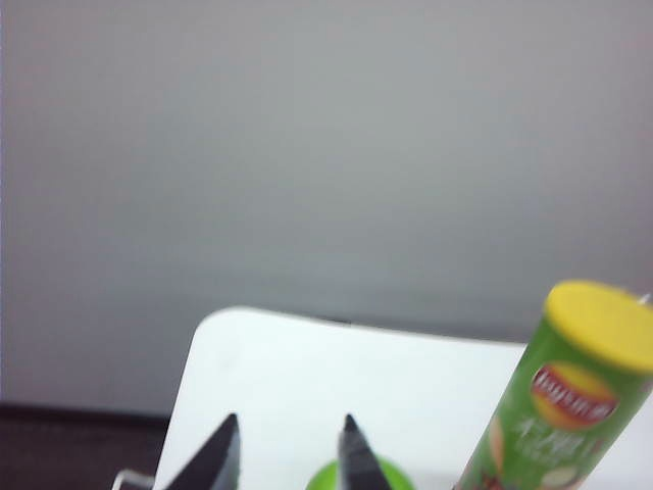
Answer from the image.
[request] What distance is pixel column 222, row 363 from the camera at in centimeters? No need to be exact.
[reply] 46
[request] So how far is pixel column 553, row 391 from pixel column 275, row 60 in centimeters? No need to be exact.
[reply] 58
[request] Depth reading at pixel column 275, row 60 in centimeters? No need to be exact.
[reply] 67
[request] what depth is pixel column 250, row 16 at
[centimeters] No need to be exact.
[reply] 64
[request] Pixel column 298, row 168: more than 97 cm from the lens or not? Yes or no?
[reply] No.
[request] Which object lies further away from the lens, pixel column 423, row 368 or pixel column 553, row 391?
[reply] pixel column 423, row 368
